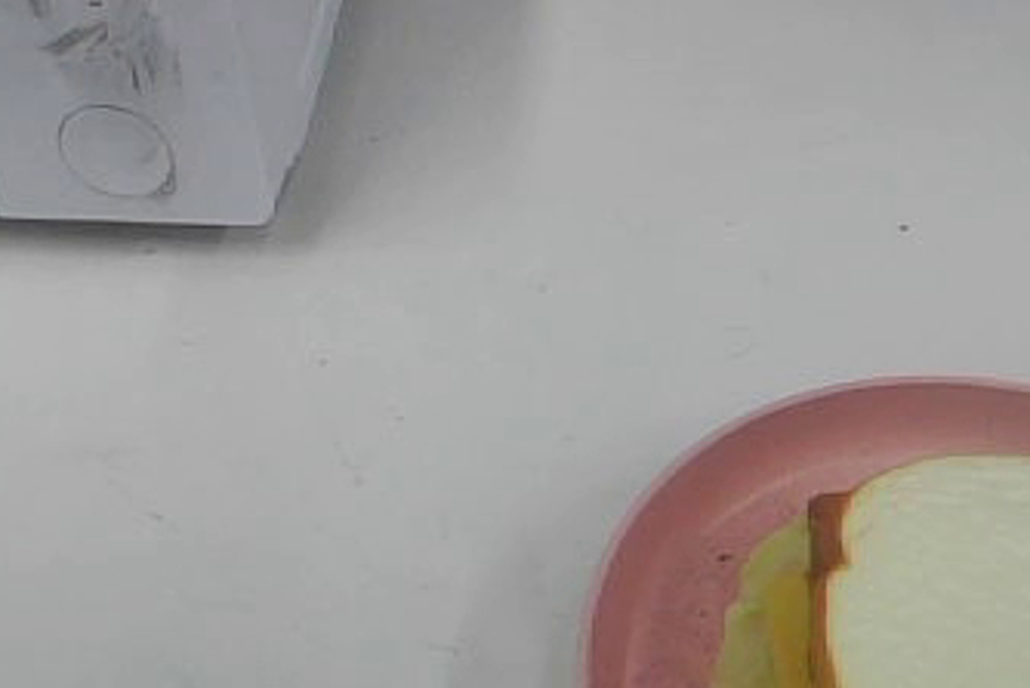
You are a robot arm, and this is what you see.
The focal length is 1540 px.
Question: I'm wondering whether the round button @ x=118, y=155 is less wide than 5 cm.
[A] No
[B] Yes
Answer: B

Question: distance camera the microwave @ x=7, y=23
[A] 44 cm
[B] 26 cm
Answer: A

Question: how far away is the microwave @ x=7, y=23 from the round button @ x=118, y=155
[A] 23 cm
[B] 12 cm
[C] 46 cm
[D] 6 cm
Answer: D

